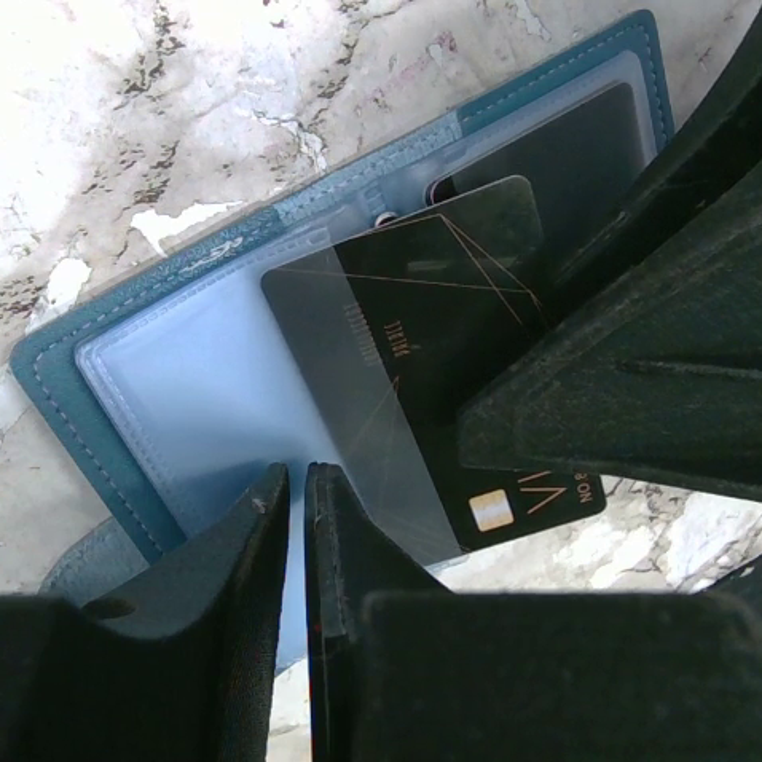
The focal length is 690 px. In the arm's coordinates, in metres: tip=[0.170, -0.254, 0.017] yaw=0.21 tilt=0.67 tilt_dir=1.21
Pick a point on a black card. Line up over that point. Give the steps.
Black card: at (435, 314)
Where the gripper would land: (283, 461)
Gap right in the picture ≈ 0.031 m
Gap up in the picture ≈ 0.033 m
Picture right, in the arm's axes = (cos(yaw), sin(yaw)) = (cos(0.21), sin(0.21)) = (0.978, 0.208)
Picture up, in the arm's axes = (-sin(yaw), cos(yaw)) = (-0.208, 0.978)
Move = gap right × picture right + gap up × picture up = 0.031 × (0.978, 0.208) + 0.033 × (-0.208, 0.978) = (0.023, 0.039) m
Goal = tip + move = (0.170, -0.254) + (0.023, 0.039) = (0.193, -0.215) m
Length of the move = √(0.023² + 0.039²) = 0.045 m
Lined up already (within 0.02 m)? 0.045 ≥ 0.02, so no
